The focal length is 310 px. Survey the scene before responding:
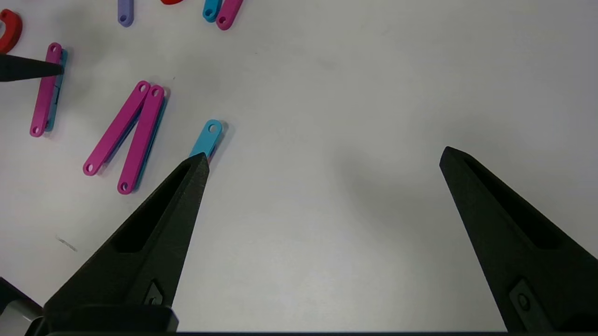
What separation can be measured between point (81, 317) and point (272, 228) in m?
0.23

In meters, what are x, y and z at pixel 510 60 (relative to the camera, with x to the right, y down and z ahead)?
(0.192, -0.102, 0.276)

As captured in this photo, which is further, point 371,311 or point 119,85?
point 119,85

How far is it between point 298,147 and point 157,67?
0.692 ft

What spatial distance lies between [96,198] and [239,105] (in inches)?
8.03

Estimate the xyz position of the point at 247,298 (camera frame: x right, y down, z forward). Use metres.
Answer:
(-0.052, 0.122, 0.290)

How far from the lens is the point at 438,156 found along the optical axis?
0.28m

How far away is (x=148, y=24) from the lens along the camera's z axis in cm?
38.6

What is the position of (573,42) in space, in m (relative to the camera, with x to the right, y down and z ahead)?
(0.240, -0.114, 0.266)

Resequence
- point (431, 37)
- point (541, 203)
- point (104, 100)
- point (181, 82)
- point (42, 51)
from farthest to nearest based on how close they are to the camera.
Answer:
point (42, 51), point (104, 100), point (181, 82), point (431, 37), point (541, 203)

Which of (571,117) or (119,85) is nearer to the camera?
(571,117)

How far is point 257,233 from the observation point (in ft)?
0.99

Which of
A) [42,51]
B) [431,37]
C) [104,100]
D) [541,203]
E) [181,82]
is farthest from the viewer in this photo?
[42,51]

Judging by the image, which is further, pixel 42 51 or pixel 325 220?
pixel 42 51

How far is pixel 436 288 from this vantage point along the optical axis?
255mm

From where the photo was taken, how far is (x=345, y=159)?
0.966 feet

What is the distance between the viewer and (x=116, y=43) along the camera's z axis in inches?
15.50

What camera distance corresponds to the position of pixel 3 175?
0.40m

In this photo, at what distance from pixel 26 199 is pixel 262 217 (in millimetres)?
319

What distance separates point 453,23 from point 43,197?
20.01 inches

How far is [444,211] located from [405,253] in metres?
0.05

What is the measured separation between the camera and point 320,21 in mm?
329

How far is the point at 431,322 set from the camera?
251 millimetres
